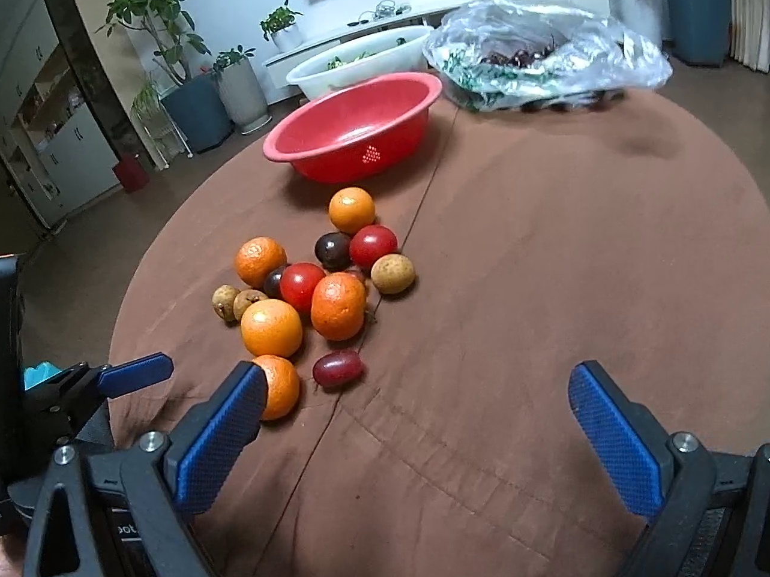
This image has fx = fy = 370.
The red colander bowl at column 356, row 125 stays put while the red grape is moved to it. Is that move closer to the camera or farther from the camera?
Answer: Farther.
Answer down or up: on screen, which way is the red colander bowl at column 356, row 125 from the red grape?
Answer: Up.
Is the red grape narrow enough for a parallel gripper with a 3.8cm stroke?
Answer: Yep.
